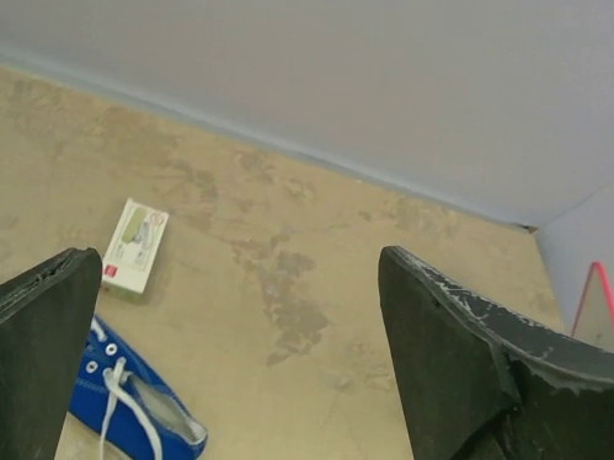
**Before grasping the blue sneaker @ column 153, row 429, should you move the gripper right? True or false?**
False

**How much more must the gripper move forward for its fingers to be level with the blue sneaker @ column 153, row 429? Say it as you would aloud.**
Seven centimetres

